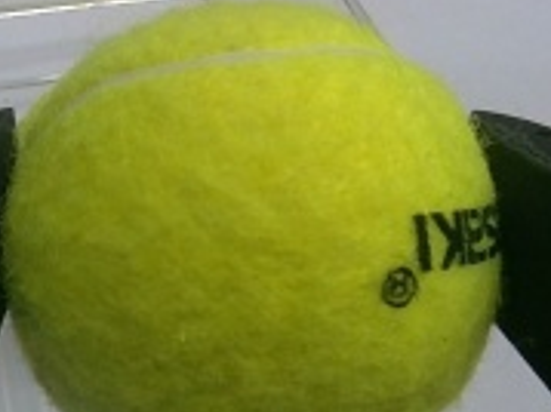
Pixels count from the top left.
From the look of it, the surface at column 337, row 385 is 3.1 in from the camera.
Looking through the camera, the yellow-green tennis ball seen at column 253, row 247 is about 2.9 in away.
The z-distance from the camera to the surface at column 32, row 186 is 3.3 in.
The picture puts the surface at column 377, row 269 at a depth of 3.1 in.
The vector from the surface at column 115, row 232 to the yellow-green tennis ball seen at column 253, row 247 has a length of 0.6 in.
